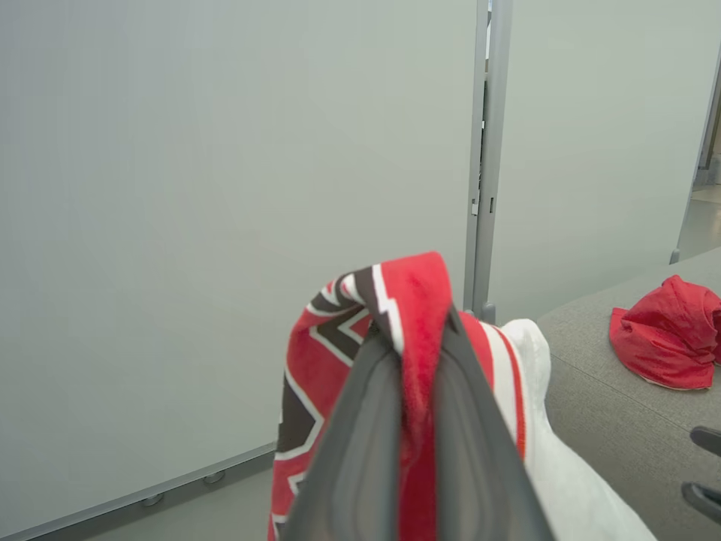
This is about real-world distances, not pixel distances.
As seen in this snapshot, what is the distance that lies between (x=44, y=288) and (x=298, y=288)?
31.2cm

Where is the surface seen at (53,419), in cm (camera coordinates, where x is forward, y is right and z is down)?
(51.8, -40.2, 19.6)

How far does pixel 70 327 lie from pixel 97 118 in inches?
10.22

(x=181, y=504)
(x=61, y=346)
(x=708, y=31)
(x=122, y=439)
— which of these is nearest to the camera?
(x=61, y=346)

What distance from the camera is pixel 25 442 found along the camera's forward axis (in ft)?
1.677

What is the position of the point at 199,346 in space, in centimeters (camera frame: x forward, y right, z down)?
(57.3, -23.5, 11.1)

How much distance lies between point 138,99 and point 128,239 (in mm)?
169

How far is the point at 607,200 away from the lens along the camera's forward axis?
89.9cm

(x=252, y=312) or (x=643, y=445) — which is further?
(x=252, y=312)

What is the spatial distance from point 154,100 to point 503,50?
563mm

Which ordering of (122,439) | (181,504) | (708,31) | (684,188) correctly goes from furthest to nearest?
1. (684,188)
2. (708,31)
3. (181,504)
4. (122,439)

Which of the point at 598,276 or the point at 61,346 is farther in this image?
the point at 598,276

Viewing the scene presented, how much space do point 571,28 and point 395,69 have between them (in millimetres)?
422

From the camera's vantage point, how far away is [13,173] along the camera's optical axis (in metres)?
0.422

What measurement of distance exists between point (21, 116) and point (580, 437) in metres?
0.732

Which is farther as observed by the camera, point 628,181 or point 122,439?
point 628,181

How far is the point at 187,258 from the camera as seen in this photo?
52.9cm

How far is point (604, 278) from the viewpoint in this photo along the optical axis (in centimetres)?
100.9

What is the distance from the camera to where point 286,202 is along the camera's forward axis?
563 millimetres

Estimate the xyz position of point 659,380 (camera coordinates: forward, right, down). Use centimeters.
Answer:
(38.3, 34.4, 12.8)

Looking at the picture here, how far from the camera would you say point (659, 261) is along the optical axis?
1.124 m

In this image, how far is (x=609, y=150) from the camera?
839 millimetres

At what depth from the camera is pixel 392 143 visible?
60.5cm
